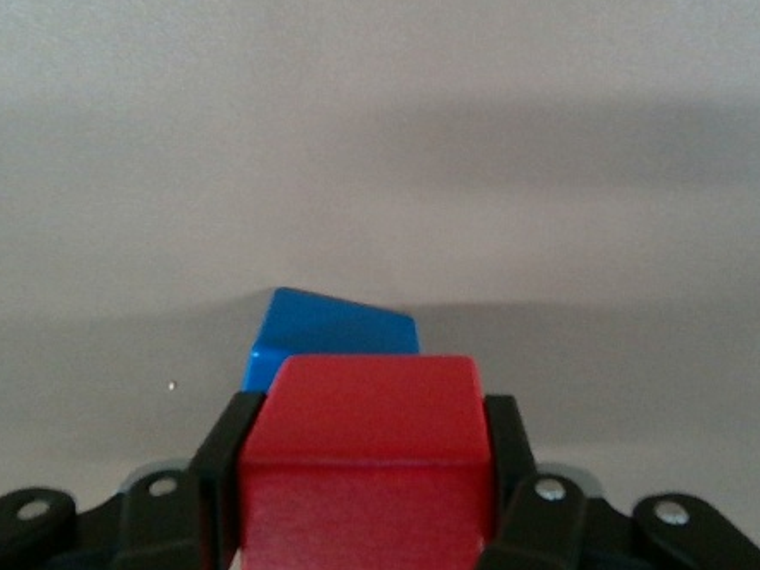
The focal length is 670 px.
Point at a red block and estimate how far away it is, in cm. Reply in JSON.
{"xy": [364, 469], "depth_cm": 12.6}
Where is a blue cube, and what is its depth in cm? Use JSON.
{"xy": [325, 332], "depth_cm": 20.2}
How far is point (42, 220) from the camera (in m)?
0.215
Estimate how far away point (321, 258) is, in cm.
22.3
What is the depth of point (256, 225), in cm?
21.9
